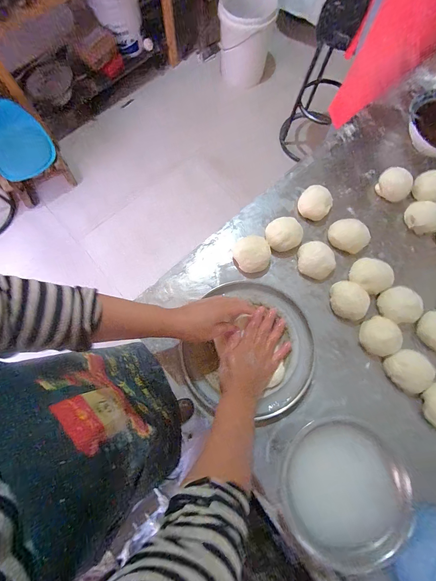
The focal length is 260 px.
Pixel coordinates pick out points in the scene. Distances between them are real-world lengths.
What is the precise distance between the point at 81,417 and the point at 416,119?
0.86 meters

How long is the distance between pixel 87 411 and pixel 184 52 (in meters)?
2.31

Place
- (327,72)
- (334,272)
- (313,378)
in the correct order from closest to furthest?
1. (313,378)
2. (334,272)
3. (327,72)

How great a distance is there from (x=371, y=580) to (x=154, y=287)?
1.966 ft

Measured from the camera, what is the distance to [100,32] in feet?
4.56

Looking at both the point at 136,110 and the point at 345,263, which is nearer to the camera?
the point at 345,263

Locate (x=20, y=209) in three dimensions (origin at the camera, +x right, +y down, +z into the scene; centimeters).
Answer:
(-109.5, -44.7, 142.8)

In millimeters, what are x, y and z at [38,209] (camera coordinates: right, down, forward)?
(-1009, -456, 1452)

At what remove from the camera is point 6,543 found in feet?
0.50

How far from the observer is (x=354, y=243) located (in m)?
0.54

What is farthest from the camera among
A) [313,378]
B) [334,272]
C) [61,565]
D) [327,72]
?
[327,72]

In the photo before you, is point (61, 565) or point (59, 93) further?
point (59, 93)

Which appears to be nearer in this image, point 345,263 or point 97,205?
point 345,263

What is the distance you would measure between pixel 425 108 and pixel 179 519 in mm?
865

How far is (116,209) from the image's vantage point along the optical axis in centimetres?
152.0

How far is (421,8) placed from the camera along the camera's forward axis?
733 mm

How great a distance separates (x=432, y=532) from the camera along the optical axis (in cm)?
42.2

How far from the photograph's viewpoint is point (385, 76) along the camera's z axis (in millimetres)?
902

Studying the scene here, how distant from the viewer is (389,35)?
0.82 metres

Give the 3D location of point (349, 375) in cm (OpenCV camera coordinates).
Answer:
(24.1, 15.6, 47.9)

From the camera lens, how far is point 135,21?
1.50m

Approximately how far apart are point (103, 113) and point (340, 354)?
2.01 metres

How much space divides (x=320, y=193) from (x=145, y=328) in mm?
440
